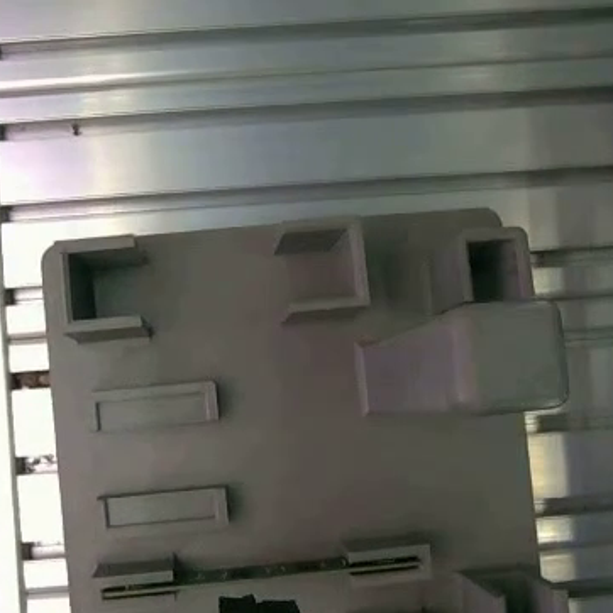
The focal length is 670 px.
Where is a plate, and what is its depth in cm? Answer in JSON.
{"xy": [303, 397], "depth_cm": 30.9}
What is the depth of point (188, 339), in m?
0.310
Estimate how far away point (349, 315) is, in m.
0.304
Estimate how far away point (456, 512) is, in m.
0.311
